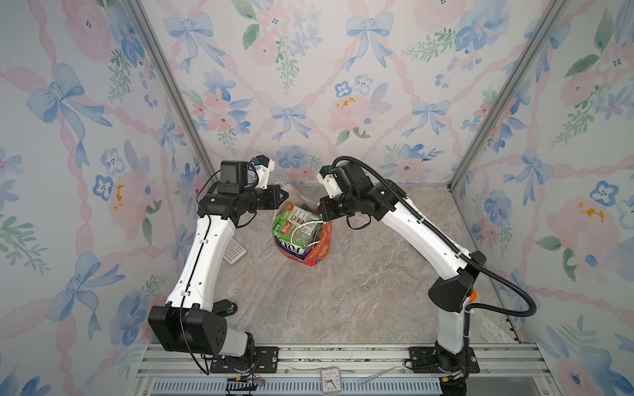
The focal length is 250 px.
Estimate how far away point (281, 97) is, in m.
0.934
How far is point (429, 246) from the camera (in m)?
0.492
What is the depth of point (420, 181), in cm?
126.6
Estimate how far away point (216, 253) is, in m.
0.467
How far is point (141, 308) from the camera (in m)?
0.741
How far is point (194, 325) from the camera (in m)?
0.391
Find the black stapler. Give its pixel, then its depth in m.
(225, 308), 0.806 m
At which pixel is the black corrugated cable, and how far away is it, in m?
(402, 190), 0.535 m
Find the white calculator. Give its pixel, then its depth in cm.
(234, 251), 98.2 cm
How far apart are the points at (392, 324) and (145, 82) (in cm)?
111.3
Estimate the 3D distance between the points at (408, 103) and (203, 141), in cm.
86.5
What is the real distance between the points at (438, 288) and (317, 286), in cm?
48.8
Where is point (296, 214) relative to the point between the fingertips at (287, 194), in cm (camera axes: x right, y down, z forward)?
2.3, 6.0, 3.6
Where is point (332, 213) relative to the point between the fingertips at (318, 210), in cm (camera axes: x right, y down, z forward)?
3.8, 0.9, -9.5
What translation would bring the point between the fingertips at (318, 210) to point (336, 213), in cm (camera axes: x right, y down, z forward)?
5.0, 1.0, -9.4
